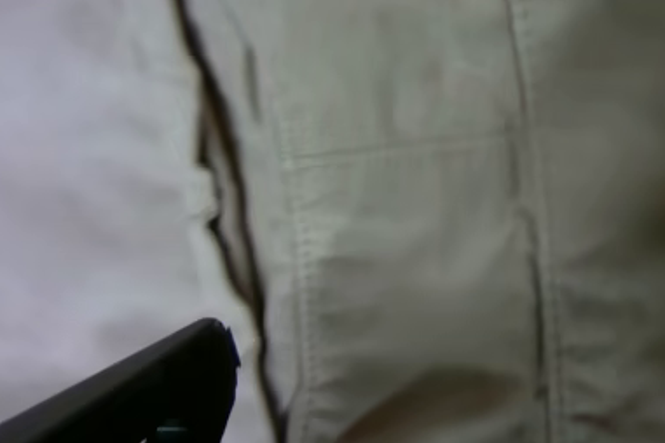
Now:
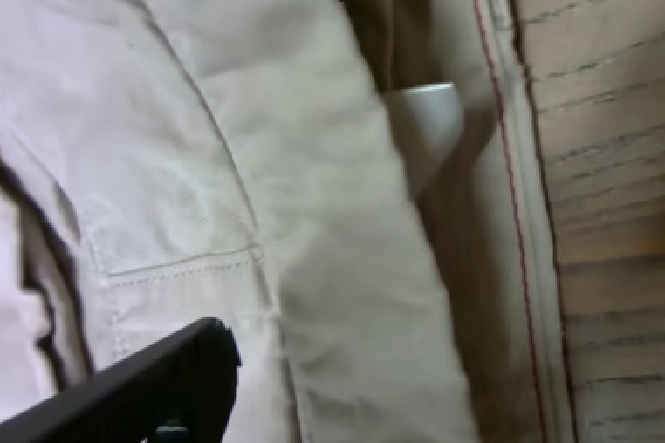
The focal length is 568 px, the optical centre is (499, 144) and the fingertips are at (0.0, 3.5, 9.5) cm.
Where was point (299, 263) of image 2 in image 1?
[574, 150]
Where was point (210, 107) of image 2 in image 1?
out of view
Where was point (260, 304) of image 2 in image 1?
[506, 195]
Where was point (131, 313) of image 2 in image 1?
[321, 200]
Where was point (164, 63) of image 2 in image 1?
out of view
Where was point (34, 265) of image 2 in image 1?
[207, 141]
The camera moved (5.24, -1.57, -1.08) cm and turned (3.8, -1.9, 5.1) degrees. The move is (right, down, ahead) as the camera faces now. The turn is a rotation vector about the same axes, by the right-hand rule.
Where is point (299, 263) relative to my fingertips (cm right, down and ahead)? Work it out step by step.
Same point in image 1: (574, 150)
Lens distortion: small
Corrected for the turn = (574, 150) rotated by (-3.8, 1.9, -5.1) degrees = (595, 180)
Parallax in x = 595 − 299 = 296 px
Pixels from centre = 595 − 499 = 96 px
Depth = (focal length × move right − pixels from centre × move ahead) / parallax = (568 × 5.24 − 96 × (-1.08)) / 296 = (2976.32 − (-103.68)) / 296 = 3080 / 296 = 10.4 cm
Right of the camera = (x − centre x) × depth / focal length = (299 − 499) × 10.4 / 568 = -3.7 cm
Down from the camera = (y − centre y) × depth / focal length = (263 − 144) × 10.4 / 568 = 2.2 cm
From the fingertips = (right, down, depth) − fingertips = (-3.7, 2.2, 10.4) − (0.0, 3.5, 9.5) = (-3.7, -1.3, 0.9) cm
Between the fingers? maybe
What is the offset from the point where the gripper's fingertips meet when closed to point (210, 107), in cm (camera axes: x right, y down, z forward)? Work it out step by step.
Same point in image 1: out of view, so can't triangulate
Depth ≈ 10.1 cm
Right of the camera = (x − centre x) × depth / focal length = (210 − 499) × 10.1 / 568 = -5.1 cm
Down from the camera = (y − centre y) × depth / focal length = (107 − 144) × 10.1 / 568 = -0.7 cm
From the fingertips = (right, down, depth) − fingertips = (-5.1, -0.7, 10.1) − (0.0, 3.5, 9.5) = (-5.1, -4.2, 0.6) cm
Between the fingers? no
